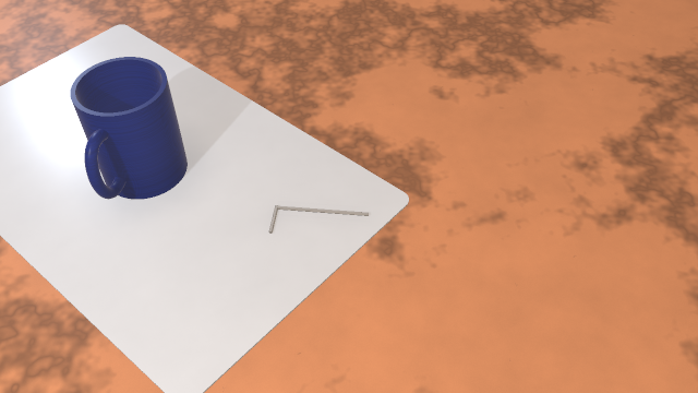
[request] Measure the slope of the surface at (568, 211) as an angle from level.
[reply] 0 deg.
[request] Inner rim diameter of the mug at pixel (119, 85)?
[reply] 3 inches.
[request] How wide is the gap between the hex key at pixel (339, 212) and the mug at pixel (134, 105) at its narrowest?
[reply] 4 inches.
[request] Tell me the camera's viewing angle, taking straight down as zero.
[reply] 43 deg.
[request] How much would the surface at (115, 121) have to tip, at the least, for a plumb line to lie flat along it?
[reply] 1 deg.
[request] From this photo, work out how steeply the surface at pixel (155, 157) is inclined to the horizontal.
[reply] 89 deg.
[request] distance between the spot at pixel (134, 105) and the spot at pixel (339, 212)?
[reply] 8 inches.
